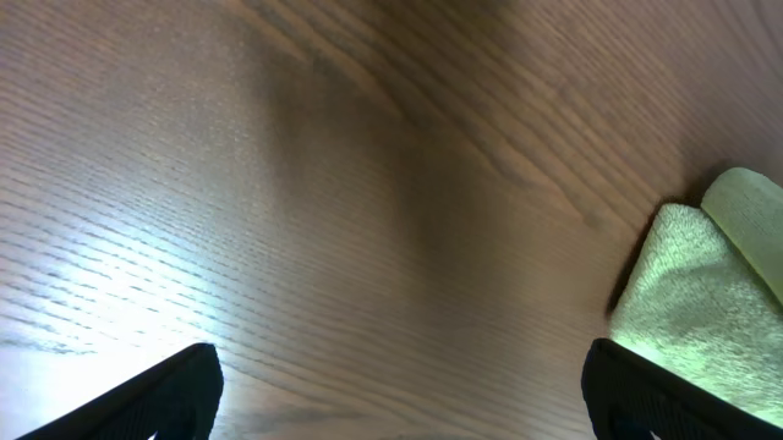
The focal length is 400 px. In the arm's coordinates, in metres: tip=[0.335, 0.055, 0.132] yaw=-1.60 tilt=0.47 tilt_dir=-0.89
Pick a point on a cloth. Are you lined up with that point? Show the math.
Cloth: pixel (697, 318)
Spot straight below the gripper: (303, 241)
Offset right in the picture ≈ 0.259 m
Offset up in the picture ≈ -0.058 m
Picture right, in the arm's axes = (cos(yaw), sin(yaw)) = (cos(-1.60), sin(-1.60)) = (-0.029, -1.000)
Picture up, in the arm's axes = (-sin(yaw), cos(yaw)) = (1.000, -0.029)
Move = offset right × picture right + offset up × picture up = 0.259 × (-0.029, -1.000) + (-0.058) × (1.000, -0.029) = (-0.066, -0.257) m
Target = tip + move = (0.335, 0.055) + (-0.066, -0.257) = (0.269, -0.202) m
Length of the move = √((-0.066)² + (-0.257)²) = 0.265 m
Lined up (within 0.02 m)? 0.265 ≥ 0.02, so no
